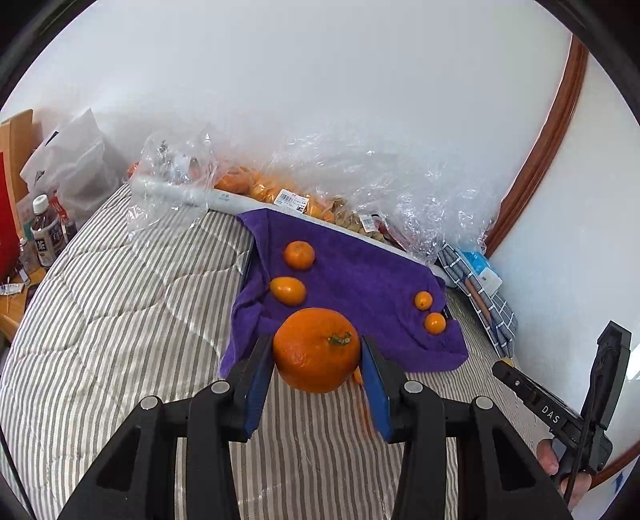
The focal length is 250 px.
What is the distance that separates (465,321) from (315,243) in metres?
0.35

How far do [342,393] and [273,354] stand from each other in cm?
16.2

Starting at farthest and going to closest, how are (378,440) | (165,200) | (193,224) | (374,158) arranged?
(374,158) > (193,224) > (165,200) > (378,440)

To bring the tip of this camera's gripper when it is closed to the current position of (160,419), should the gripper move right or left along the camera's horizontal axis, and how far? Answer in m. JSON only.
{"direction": "left", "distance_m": 0.050}

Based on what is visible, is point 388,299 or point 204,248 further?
point 388,299

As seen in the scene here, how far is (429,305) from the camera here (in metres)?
0.38

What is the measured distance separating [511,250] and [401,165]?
0.47 meters

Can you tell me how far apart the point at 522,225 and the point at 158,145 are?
93.1 cm

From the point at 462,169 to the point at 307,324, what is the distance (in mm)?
642

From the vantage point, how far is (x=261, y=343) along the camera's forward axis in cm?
10.5

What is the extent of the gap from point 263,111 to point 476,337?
2.040ft

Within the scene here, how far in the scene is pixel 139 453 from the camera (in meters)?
0.04

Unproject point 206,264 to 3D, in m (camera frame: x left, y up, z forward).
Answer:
(0.137, 0.016, 0.285)

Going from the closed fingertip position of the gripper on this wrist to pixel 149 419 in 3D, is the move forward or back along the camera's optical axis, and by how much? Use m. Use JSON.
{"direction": "back", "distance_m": 0.077}

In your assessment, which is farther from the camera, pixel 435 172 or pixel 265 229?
pixel 435 172

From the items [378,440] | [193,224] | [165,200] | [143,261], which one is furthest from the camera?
[193,224]

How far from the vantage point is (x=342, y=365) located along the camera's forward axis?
0.323 ft

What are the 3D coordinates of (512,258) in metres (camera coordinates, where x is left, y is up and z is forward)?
(-0.614, 0.059, 0.585)

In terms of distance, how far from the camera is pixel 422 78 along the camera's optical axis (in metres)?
0.36

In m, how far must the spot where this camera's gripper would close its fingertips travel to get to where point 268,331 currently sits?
0.10

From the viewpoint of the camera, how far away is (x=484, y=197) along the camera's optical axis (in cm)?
39.9

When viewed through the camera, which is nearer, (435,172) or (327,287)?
(327,287)

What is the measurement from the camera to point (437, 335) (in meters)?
0.34

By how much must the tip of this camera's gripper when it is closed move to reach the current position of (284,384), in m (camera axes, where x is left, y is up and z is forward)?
(0.030, -0.068, 0.089)

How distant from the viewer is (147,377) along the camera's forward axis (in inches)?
6.48

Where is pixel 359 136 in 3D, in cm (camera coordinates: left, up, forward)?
(-9.1, 29.4, 45.0)

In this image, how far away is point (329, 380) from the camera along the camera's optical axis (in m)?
0.10
